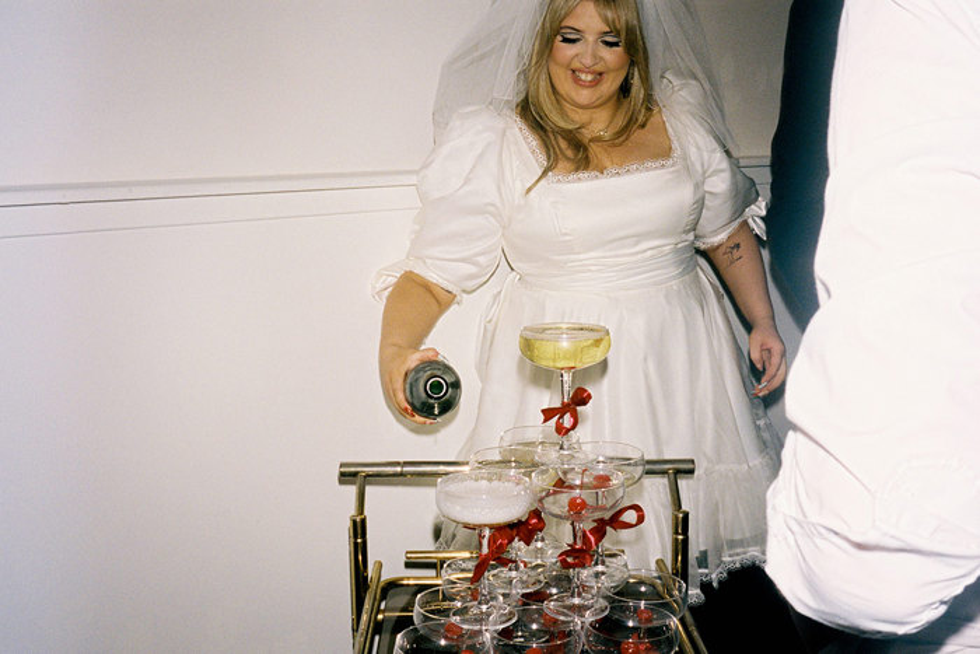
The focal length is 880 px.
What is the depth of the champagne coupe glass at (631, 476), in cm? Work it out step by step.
Edge pixels: (589, 441), (603, 582)
Physical span ≈ 18.7 cm
Apparent span = √((603 - 589)² + (582 - 441)²) = 142 px
Depth = focal length · physical span / apparent span = 880 · 18.7 / 142 = 115.9 cm
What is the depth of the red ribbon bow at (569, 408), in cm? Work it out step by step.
Edge pixels: (542, 423), (591, 392)
Physical span ≈ 7.3 cm
Apparent span = √((591 - 542)² + (423 - 392)²) = 58 px
Depth = focal length · physical span / apparent span = 880 · 7.3 / 58 = 110.8 cm
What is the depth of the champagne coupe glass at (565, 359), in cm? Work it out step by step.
Edge pixels: (565, 322), (565, 444)
Physical span ≈ 16.6 cm
Apparent span = 444 - 322 = 122 px
Depth = focal length · physical span / apparent span = 880 · 16.6 / 122 = 119.7 cm
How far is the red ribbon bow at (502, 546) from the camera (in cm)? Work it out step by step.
Edge pixels: (470, 578), (545, 523)
Physical span ≈ 11.5 cm
Apparent span = √((545 - 470)² + (578 - 523)²) = 93 px
Depth = focal length · physical span / apparent span = 880 · 11.5 / 93 = 108.8 cm
